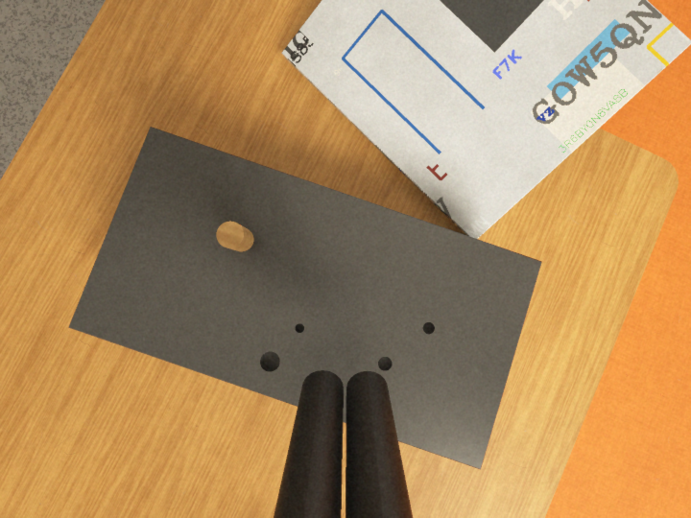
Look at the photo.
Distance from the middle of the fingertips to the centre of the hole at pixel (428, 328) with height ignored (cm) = 4.1
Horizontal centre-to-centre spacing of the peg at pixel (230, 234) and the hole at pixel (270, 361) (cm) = 5.7
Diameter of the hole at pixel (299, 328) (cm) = 0.4
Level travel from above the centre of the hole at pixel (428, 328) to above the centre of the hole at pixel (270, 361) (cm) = 7.3
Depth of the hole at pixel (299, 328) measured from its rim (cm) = 0.6
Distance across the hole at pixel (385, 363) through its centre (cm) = 0.6
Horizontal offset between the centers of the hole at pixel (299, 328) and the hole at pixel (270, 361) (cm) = 2.0
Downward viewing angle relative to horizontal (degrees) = 86
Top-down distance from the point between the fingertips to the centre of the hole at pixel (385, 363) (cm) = 1.9
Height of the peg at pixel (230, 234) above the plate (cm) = 1.5
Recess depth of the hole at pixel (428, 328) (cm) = 0.5
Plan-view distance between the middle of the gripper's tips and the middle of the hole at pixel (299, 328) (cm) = 2.4
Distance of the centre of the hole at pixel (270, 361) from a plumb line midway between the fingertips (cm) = 3.3
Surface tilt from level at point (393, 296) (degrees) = 0
